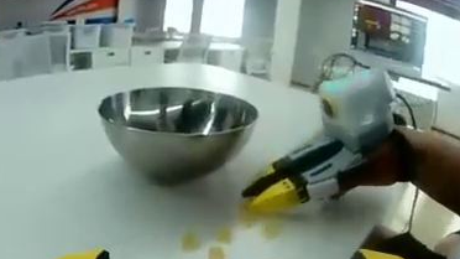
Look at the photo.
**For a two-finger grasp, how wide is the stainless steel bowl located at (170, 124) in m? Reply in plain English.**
Roughly 0.147 m.

